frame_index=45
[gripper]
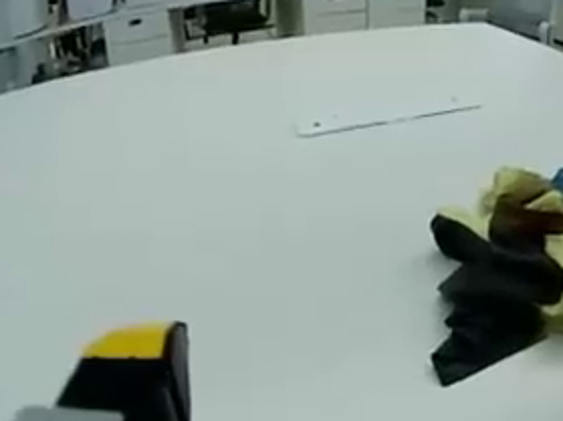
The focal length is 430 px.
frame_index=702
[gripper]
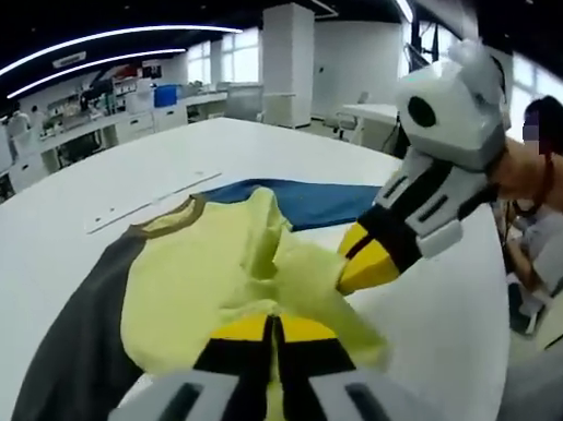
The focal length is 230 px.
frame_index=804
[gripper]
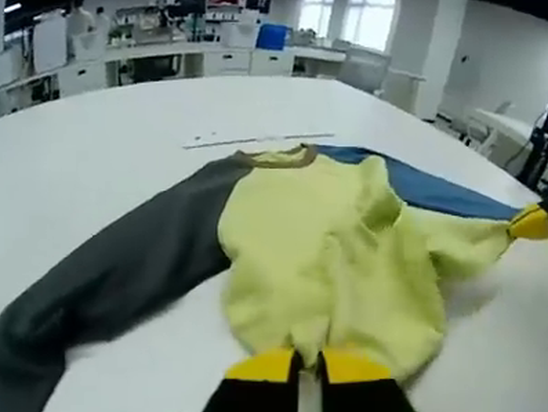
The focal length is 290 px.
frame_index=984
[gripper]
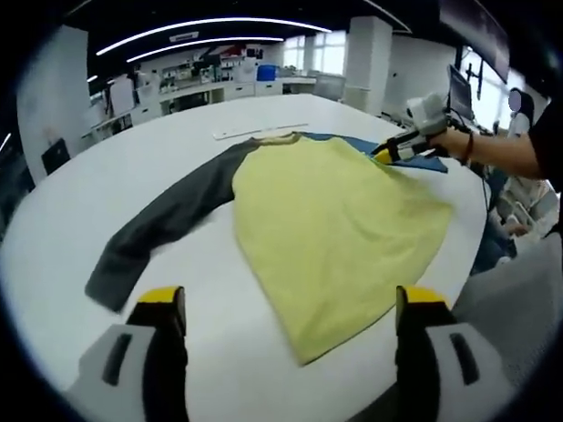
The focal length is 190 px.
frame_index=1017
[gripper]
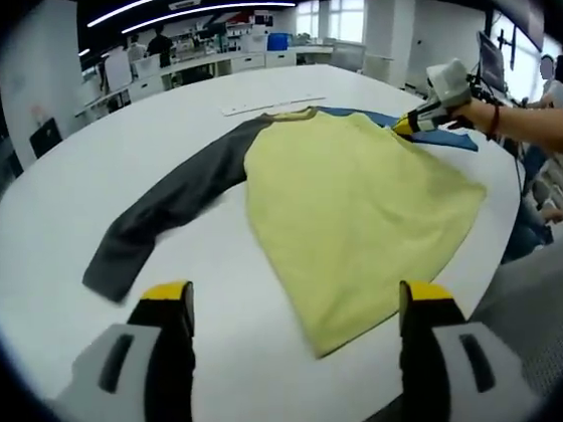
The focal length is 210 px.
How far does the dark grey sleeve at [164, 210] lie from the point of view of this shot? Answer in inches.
9.7 in
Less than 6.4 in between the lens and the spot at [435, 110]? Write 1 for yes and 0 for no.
0
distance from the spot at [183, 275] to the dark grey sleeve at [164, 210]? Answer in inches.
3.8 in
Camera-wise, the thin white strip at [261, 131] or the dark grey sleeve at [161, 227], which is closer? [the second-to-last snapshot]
The dark grey sleeve
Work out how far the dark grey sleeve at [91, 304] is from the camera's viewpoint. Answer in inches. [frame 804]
7.7 in
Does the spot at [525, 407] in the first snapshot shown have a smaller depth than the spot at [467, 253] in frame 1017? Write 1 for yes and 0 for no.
0
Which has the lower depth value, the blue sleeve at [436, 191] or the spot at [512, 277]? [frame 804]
The spot at [512, 277]
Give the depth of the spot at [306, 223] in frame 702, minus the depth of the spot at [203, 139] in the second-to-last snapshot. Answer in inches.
-6.4 in
